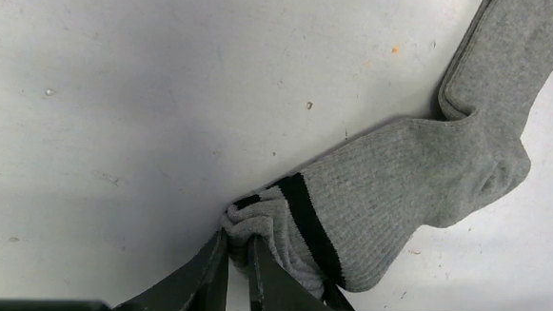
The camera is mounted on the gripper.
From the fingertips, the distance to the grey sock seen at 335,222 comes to 48 millimeters.
